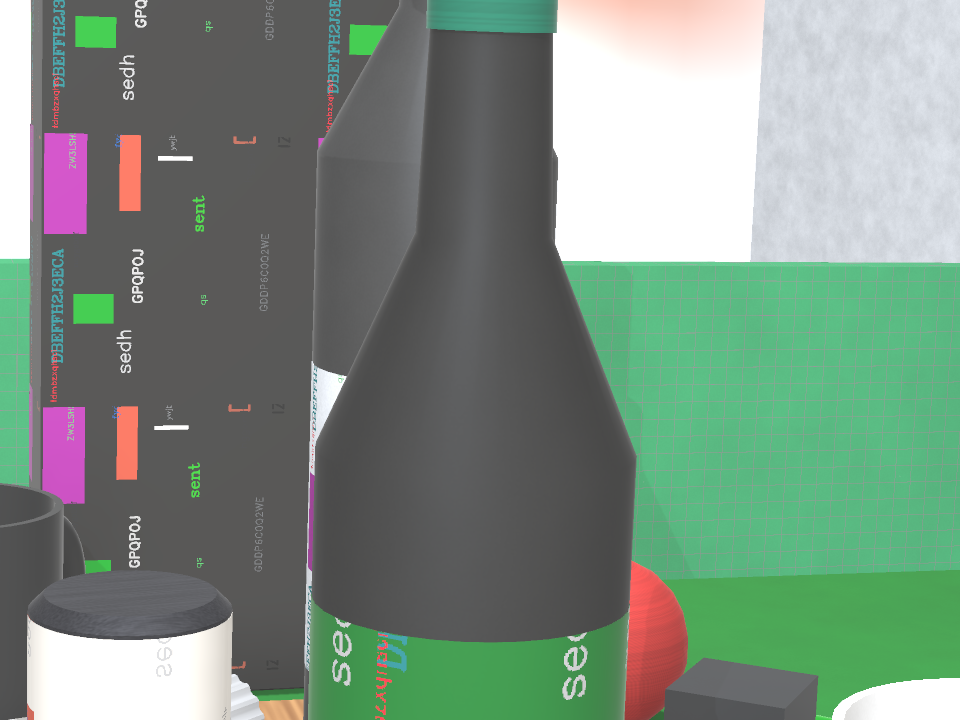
The distance between the camera and the point at (940,382) comes out to 133.5 centimeters.
The estimated depth of the point at (553,22) from the camera is 51.3 centimeters.
The depth of the point at (148,527) is 92.1 centimeters.
The distance separating the point at (885,689) and the point at (148,527) is roughly 40.1 centimeters.
In camera coordinates, the point at (885,689) has a depth of 60.2 centimeters.
